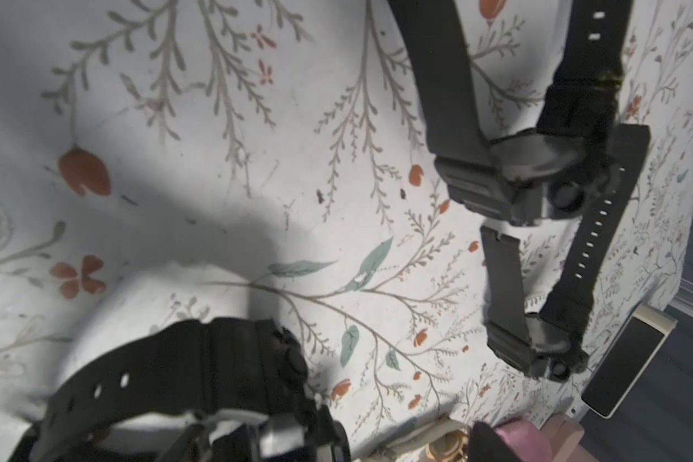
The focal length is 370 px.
the pink fluffy cloth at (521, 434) distance (gripper tips) = 36.4 centimetres
